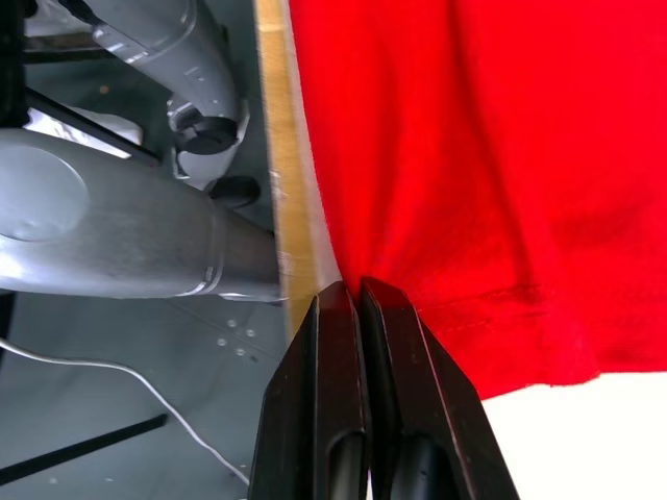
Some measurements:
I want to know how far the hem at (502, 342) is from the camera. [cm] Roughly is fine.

10 cm

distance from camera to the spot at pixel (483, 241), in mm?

107 mm

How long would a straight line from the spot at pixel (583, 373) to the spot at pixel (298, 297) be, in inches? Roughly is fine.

3 in

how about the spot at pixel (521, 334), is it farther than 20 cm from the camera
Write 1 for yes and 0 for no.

0

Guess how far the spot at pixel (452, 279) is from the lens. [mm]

105 mm

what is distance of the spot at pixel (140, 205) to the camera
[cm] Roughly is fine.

28 cm

